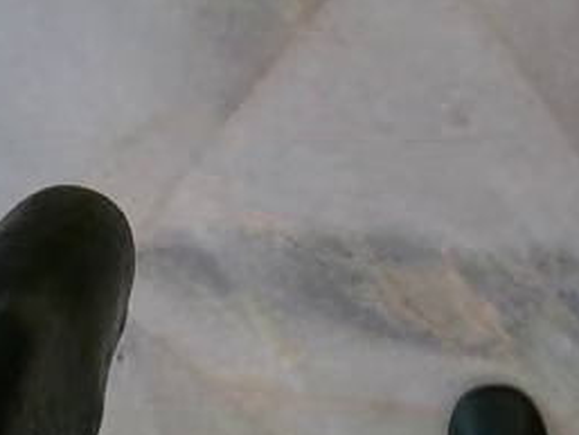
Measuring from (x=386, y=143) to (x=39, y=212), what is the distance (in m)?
0.56

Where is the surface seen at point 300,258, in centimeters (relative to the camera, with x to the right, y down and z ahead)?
(0.8, 2.9, 64.7)

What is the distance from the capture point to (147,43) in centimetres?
67.0

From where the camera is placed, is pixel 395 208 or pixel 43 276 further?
pixel 395 208

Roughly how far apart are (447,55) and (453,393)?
0.776 feet

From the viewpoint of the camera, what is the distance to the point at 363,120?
25.49 inches

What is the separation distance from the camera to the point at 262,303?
64.9cm

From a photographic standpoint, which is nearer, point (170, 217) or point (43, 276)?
point (43, 276)

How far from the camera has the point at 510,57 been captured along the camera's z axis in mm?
638

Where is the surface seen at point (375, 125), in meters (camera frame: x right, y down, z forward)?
(0.061, -0.065, 0.646)

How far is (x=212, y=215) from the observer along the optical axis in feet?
2.15

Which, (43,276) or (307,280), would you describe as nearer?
(43,276)

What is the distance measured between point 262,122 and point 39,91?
170 mm

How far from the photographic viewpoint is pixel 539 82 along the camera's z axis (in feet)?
2.08

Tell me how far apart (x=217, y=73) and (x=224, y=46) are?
0.02 m

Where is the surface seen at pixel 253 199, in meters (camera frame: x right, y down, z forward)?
(-0.025, -0.013, 0.654)

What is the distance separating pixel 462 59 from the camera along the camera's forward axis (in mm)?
642

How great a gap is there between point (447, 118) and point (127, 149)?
23.2 centimetres

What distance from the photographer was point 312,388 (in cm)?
64.1

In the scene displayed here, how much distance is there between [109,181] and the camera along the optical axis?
66.8 centimetres

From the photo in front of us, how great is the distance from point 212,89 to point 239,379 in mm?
209
